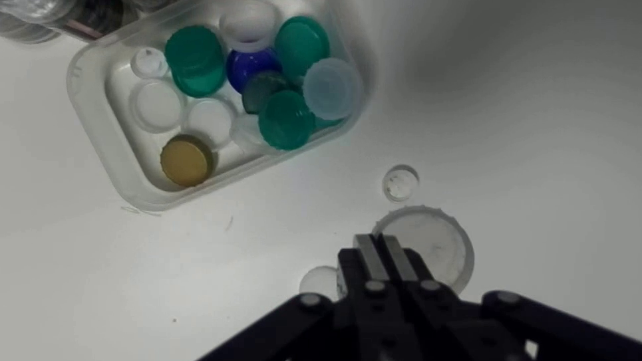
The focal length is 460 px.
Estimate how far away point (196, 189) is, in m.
0.359
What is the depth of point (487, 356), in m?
0.091
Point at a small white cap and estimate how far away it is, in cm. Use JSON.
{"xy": [248, 23], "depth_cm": 32.7}
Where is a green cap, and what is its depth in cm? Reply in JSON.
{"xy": [287, 120], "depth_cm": 31.4}
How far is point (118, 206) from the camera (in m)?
0.364
